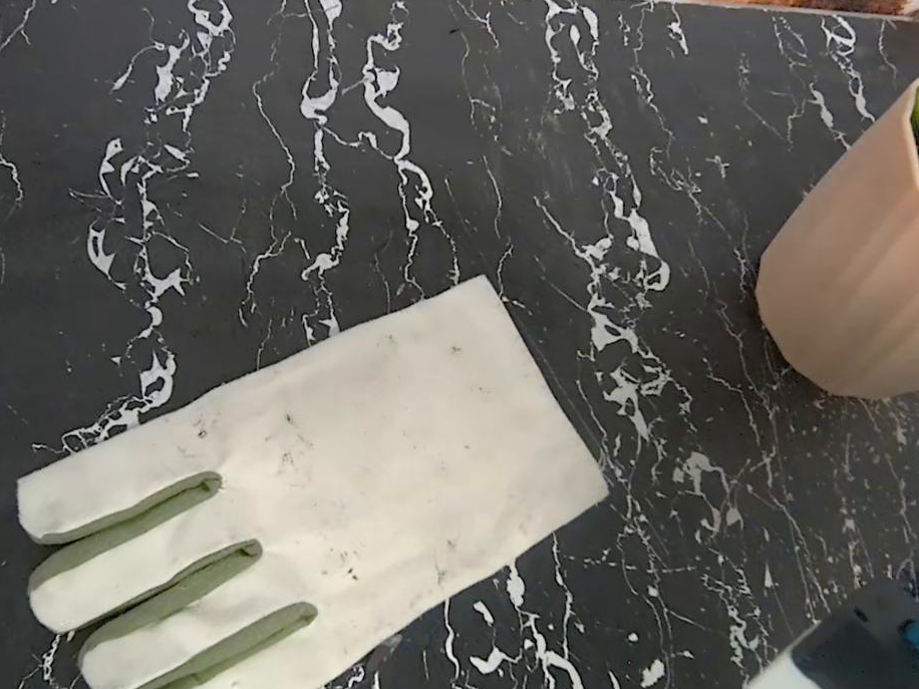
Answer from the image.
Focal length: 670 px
Can you estimate how long the glove is, in cm? No need to be exact. Answer in a sentence. The actual length of the glove is close to 24 cm.
How much is the width of the glove, in cm? No need to be exact. Answer in a sentence. From the image, the width of the glove is estimated at 13 cm.
